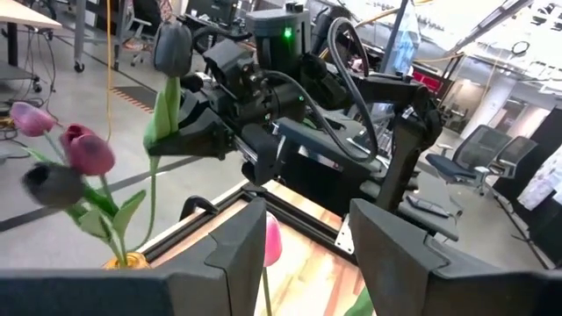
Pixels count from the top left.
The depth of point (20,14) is 5 feet.
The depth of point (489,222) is 12 feet.
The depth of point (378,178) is 4 feet.
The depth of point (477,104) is 15 feet.
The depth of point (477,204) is 14 feet.
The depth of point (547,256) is 11 feet.
